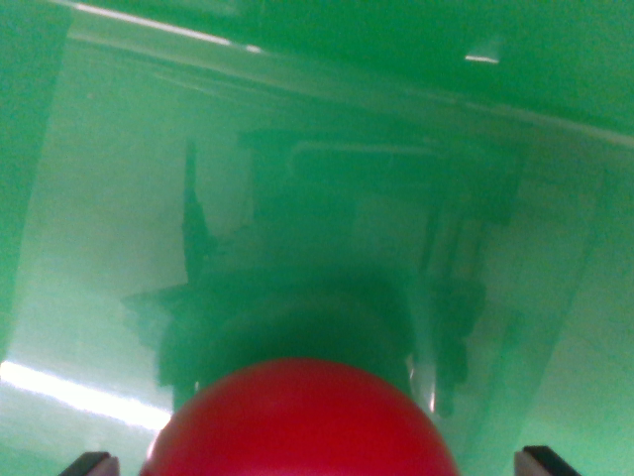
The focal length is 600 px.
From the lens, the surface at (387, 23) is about 16 cm away.
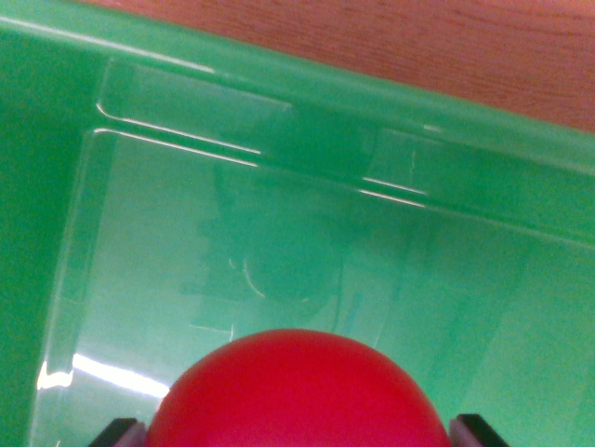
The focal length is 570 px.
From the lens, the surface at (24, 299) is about 27 cm away.
